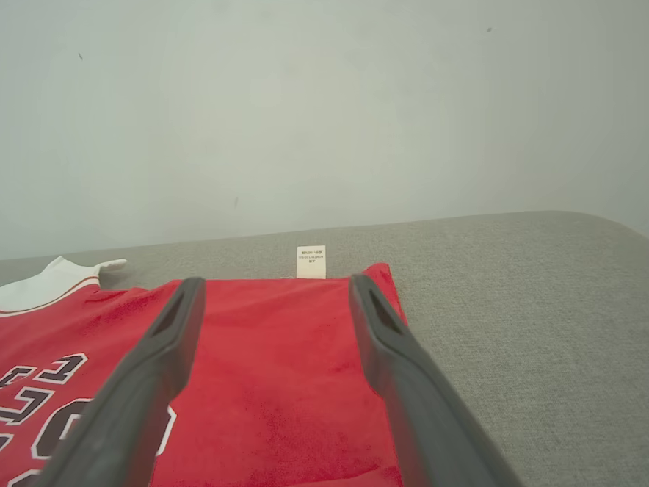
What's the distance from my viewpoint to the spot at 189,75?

Maybe 20.4 inches.

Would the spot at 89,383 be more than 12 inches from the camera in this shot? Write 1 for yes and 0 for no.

0

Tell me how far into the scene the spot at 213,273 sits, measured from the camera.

It's about 13.8 inches away.

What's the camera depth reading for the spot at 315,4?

I'd estimate 19.2 inches.

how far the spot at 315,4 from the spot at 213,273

Close to 14.9 inches.

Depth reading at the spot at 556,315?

Roughly 10.5 inches.

